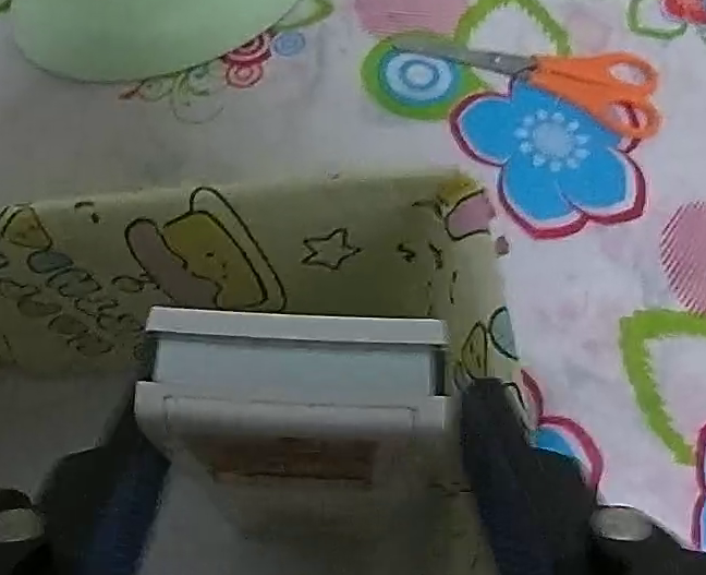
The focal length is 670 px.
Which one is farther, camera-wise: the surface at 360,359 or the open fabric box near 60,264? open fabric box near 60,264
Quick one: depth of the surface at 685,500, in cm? 20.2
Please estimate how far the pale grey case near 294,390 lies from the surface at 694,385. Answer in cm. 18.4
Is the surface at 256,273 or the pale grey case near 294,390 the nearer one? pale grey case near 294,390
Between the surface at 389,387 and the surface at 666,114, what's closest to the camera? surface at 389,387
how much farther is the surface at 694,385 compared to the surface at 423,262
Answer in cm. 5.7
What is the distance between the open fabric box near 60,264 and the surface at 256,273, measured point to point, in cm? 4.9
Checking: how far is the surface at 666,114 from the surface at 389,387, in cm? 24.7
